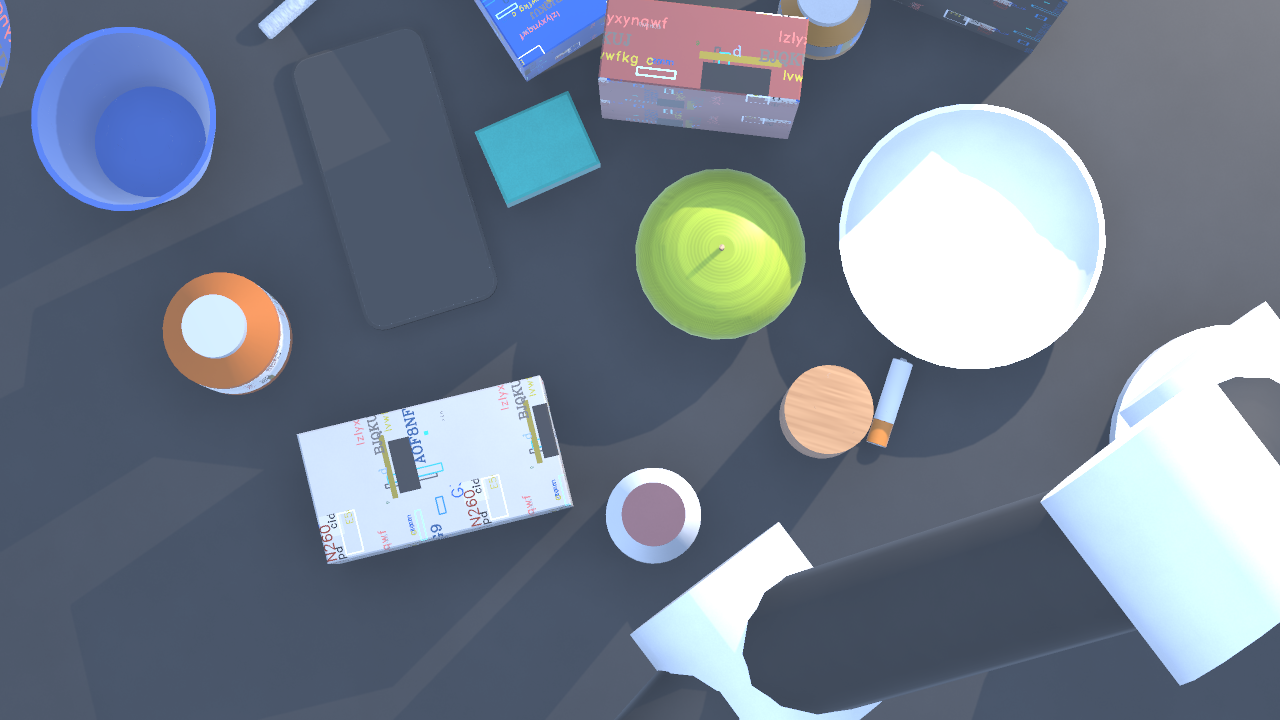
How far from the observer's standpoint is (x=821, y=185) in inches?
85.68

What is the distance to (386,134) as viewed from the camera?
2.17 metres

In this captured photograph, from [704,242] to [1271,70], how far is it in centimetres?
31.1

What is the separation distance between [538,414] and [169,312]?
0.607 ft

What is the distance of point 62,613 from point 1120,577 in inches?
24.68

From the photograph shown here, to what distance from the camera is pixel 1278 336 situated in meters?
2.04

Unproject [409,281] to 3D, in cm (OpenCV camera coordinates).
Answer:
(-11.5, -3.9, 216.6)

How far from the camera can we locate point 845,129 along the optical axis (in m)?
2.18

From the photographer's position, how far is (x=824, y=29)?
6.906 ft

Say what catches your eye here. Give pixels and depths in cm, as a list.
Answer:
- battery (889,402): 216.0 cm
- box (701,67): 200.4 cm

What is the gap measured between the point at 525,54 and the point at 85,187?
0.22 m

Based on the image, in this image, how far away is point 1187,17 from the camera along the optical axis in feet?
7.15

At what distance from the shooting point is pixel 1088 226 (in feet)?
7.03

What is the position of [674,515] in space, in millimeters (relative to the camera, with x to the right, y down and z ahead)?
(16, 73, 2025)

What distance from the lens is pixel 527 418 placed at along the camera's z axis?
209.7cm

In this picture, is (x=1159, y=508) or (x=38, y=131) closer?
(x=1159, y=508)

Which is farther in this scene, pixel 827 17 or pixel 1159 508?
pixel 827 17
